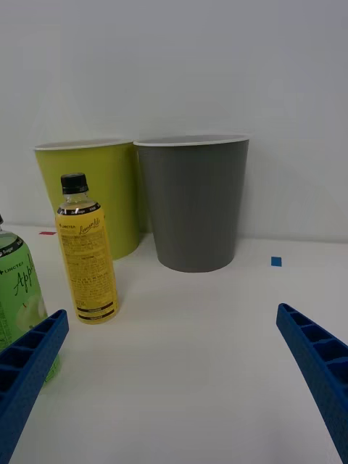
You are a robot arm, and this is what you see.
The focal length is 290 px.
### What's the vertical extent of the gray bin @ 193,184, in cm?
Around 22.6 cm.

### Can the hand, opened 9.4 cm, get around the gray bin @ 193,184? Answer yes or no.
No.

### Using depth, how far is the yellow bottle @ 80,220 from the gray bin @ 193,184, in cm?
Around 18.4 cm.

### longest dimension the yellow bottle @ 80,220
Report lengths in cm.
Around 20.5 cm.

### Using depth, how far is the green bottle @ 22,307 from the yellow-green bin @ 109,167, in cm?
Around 29.5 cm.

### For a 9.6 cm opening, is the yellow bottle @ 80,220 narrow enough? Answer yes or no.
Yes.

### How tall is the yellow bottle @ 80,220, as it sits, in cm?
Around 20.1 cm.

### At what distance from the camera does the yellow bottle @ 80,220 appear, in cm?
Around 34.5 cm.

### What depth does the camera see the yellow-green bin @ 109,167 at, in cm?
Around 49.8 cm.

